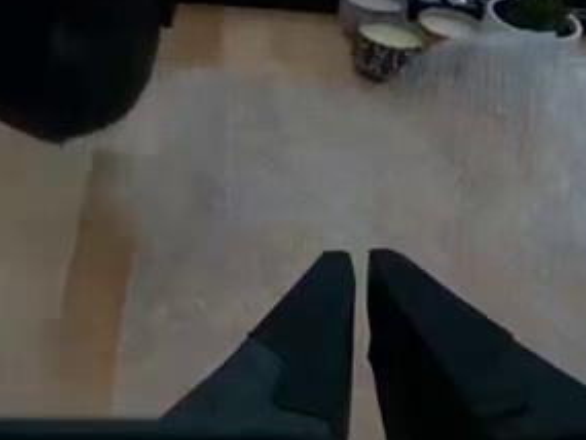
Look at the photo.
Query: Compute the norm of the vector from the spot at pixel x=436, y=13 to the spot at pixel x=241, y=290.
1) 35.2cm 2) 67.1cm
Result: 1
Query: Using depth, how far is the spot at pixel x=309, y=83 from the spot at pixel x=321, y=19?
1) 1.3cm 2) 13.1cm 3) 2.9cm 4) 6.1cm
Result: 2
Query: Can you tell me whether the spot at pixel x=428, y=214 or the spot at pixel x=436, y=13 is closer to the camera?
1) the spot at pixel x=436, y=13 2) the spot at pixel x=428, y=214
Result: 2
